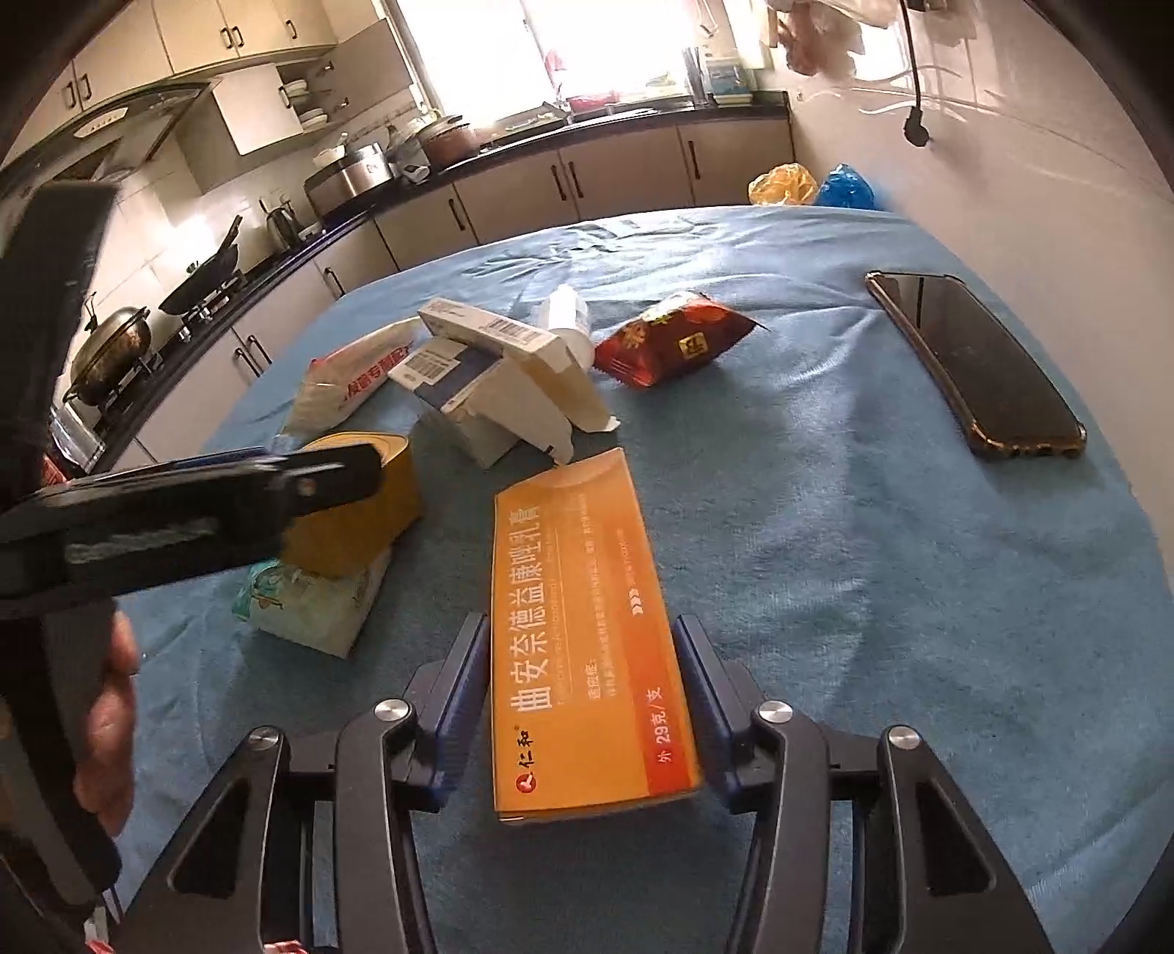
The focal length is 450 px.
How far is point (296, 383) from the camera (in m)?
0.356
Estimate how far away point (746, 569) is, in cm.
13.4
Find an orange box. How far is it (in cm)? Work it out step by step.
Location: (587, 631)
Edge pixels: (491, 650), (668, 619)
Size in the image = √((668 - 491)² + (650 - 619)²) = 180 px
Actual size ≈ 4.5 cm
Distance from the camera = focal length · actual size / size in the image = 450 · 4.5 / 180 = 11.2 cm
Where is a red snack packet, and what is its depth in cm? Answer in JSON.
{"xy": [671, 337], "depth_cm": 18.4}
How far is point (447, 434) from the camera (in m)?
0.204
